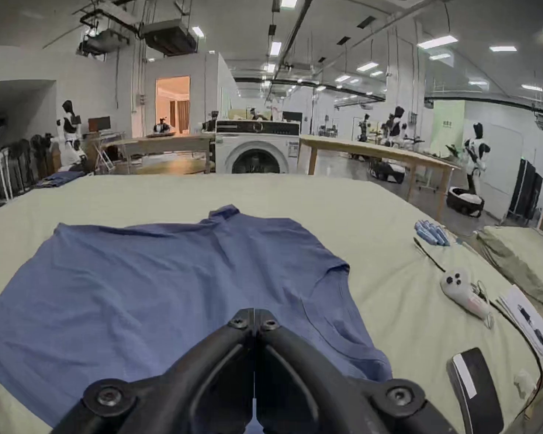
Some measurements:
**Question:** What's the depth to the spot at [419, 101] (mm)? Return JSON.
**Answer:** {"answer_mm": 4749}

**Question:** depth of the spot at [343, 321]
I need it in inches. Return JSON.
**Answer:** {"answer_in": 9.6}

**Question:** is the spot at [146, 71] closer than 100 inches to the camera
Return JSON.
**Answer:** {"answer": false}

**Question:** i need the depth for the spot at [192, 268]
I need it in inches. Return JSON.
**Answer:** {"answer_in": 12.7}

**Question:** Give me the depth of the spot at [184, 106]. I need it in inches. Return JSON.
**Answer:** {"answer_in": 223.5}

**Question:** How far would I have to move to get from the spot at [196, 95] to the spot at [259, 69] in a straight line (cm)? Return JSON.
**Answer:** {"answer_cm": 316.7}

